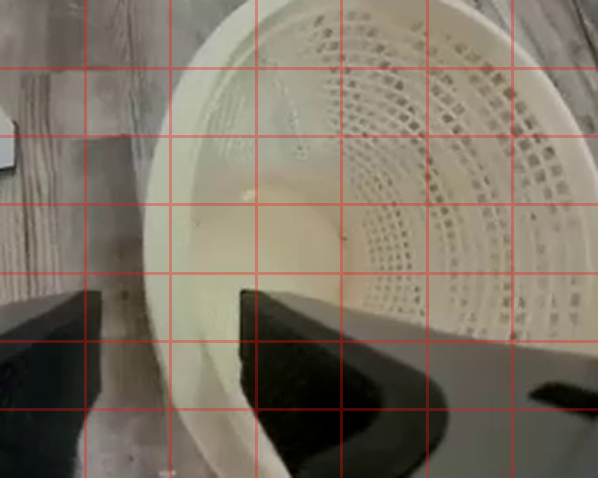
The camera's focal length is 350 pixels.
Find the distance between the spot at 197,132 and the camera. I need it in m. 0.113 m
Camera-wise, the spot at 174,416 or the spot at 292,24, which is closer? the spot at 292,24
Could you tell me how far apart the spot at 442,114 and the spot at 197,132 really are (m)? 0.190 m
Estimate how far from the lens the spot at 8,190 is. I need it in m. 0.278 m
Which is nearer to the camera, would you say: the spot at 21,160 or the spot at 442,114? the spot at 442,114
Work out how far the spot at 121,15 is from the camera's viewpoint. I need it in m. 0.341 m
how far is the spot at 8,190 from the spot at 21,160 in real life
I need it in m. 0.037 m
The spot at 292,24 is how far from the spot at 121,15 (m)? 0.339 m
